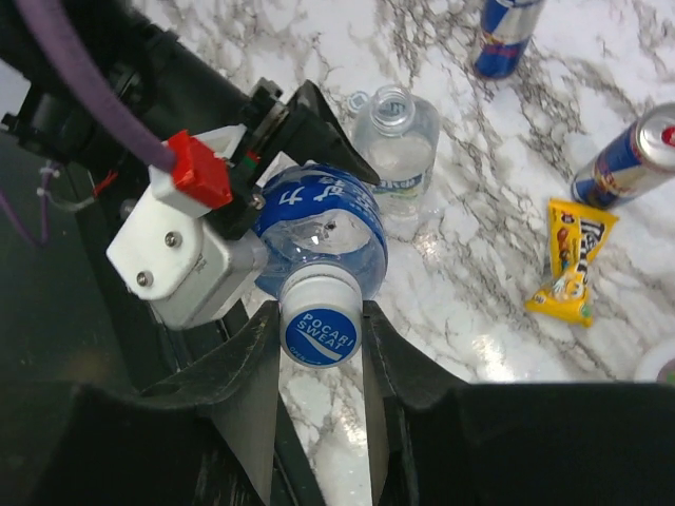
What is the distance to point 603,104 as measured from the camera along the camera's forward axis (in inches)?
17.23

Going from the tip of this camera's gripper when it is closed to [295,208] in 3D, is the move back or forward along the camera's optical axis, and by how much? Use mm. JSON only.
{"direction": "forward", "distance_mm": 47}

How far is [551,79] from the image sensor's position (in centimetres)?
45.1

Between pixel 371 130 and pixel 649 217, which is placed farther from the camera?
pixel 649 217

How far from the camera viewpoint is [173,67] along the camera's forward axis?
0.188m

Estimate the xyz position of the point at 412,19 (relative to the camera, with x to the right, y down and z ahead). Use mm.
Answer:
(87, -281, 490)

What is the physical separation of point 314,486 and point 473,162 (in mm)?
388

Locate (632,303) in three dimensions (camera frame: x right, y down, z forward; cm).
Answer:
(28.9, 4.7, 40.6)

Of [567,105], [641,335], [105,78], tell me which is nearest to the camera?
[105,78]

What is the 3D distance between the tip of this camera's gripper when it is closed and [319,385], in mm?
324

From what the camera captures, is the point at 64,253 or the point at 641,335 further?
the point at 64,253

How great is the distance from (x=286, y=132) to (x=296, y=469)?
390 mm

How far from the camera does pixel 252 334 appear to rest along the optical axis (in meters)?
0.109

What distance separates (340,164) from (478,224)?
25.6 cm

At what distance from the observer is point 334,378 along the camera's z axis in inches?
17.58

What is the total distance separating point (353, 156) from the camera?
0.780ft

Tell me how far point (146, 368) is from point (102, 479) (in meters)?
0.504

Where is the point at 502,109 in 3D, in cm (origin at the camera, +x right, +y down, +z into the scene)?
(18.0, -16.2, 45.6)

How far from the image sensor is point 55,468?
0.032 m

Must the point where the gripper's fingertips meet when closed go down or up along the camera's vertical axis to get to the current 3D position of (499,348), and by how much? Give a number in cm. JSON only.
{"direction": "down", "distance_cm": 7.6}

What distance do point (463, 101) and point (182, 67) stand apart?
1.173 ft

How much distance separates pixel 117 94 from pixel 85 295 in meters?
0.418

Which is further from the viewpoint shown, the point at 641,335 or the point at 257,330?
the point at 641,335

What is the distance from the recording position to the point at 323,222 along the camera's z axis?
193 millimetres

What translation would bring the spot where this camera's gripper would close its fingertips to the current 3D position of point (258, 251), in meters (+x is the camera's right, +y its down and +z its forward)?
(-0.023, -0.021, 0.000)

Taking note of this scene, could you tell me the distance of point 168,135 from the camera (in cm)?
19.1

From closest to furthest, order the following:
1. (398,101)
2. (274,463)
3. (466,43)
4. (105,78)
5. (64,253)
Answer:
(274,463) < (105,78) < (398,101) < (466,43) < (64,253)
